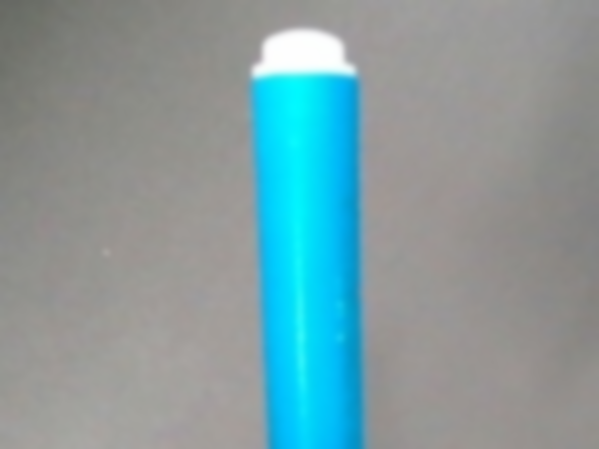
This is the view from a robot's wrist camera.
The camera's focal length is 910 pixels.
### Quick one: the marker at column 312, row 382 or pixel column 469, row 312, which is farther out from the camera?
That would be pixel column 469, row 312.

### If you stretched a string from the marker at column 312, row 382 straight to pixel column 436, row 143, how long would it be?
About 201 mm.

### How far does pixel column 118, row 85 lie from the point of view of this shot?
The depth is 329 mm.

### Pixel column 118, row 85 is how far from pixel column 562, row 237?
roughly 164 mm

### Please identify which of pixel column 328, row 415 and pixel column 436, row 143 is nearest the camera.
The closer one is pixel column 328, row 415.

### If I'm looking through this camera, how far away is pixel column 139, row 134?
That's 329 mm.

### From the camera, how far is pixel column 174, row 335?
It's roughly 330 mm from the lens.

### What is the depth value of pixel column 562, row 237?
The depth is 319 mm.

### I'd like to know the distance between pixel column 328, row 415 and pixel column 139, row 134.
Around 214 mm.

